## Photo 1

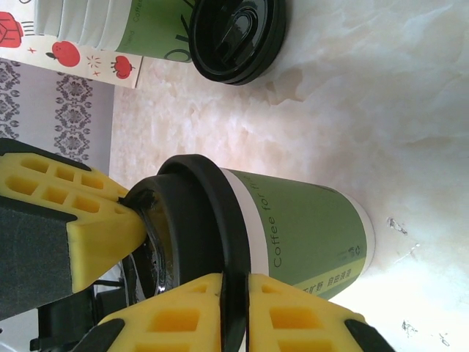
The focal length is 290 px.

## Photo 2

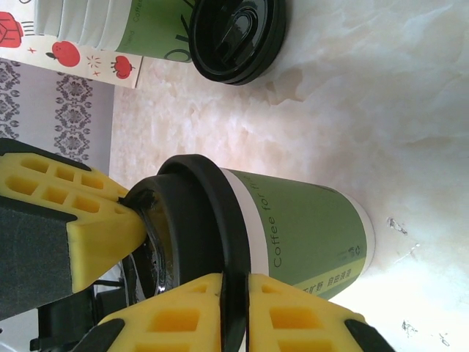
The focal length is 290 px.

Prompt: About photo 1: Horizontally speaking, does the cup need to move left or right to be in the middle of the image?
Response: right

